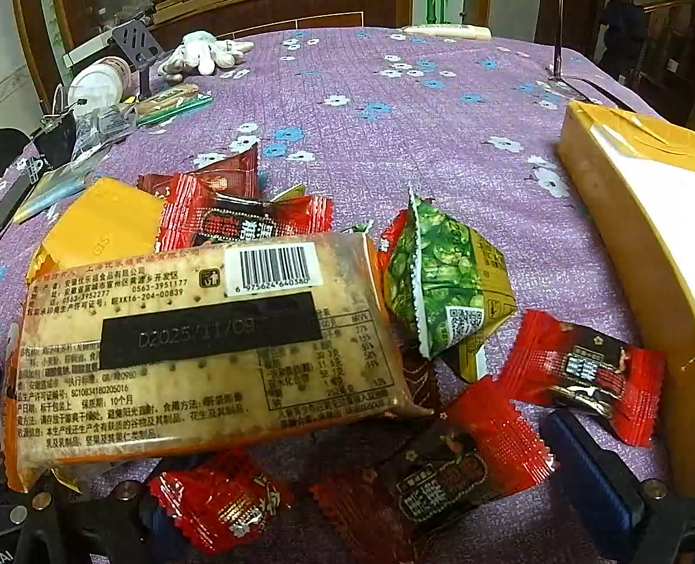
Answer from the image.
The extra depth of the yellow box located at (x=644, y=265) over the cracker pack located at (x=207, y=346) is 3 cm.
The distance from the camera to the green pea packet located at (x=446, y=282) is 9 cm.
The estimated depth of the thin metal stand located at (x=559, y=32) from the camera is 28 cm.
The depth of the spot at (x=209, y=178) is 16 cm.
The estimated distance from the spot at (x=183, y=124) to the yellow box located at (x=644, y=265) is 36 cm.
